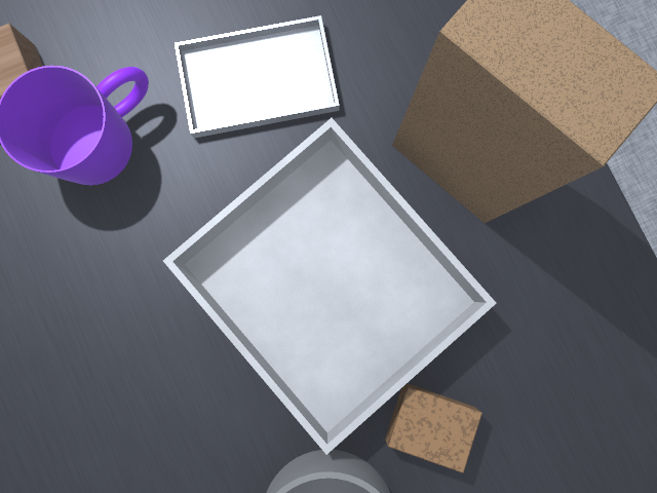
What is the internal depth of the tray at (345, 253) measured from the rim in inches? 1.4
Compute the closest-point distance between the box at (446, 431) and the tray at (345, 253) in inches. 0.2
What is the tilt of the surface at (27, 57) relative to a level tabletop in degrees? 89
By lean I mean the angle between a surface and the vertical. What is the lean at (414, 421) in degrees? 90
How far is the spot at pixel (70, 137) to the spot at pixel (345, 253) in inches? 9.3
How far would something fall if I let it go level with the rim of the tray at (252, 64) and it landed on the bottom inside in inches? 0.4
